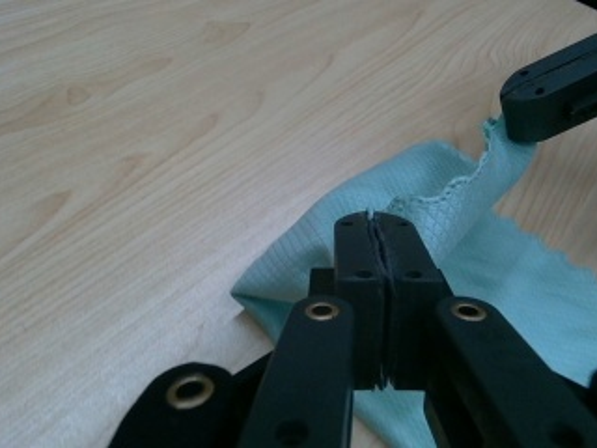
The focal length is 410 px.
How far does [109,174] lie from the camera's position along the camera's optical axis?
0.20 m

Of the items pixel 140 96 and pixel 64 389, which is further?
pixel 140 96

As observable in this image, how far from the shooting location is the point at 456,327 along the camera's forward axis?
0.06m

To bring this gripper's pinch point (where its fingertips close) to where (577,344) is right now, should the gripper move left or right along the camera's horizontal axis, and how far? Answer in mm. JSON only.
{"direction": "right", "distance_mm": 101}

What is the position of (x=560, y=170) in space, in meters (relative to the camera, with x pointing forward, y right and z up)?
(0.229, 0.157, 0.032)

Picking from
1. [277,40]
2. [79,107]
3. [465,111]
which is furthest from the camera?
[277,40]

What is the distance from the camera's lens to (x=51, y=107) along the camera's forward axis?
0.723 ft

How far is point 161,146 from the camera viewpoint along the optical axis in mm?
211

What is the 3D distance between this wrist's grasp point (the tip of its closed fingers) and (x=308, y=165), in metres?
0.11

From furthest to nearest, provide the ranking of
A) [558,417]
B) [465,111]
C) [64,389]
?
[465,111], [64,389], [558,417]

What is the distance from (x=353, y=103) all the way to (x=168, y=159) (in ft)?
0.37

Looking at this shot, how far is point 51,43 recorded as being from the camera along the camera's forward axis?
25.1 cm

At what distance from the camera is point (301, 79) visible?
0.26 m

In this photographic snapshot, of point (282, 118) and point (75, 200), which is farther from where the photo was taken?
point (282, 118)

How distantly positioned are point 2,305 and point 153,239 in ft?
0.19

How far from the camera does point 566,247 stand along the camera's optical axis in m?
0.20

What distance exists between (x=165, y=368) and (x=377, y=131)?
0.540 ft

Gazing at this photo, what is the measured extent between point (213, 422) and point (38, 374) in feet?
0.40

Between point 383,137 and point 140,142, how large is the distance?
130 millimetres

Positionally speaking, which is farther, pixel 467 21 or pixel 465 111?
pixel 467 21

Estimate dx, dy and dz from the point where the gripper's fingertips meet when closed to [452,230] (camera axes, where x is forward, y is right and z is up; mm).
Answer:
(0, 25, 6)

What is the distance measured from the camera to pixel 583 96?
129 mm

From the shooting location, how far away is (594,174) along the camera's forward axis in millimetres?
230

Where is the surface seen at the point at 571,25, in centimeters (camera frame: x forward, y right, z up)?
(34.3, 24.6, 17.9)

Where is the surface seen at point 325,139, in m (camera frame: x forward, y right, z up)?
(0.225, 0.016, 0.047)

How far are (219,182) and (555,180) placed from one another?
189 millimetres

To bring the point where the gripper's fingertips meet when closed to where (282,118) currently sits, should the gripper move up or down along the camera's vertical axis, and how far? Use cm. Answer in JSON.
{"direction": "up", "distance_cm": 6.8}
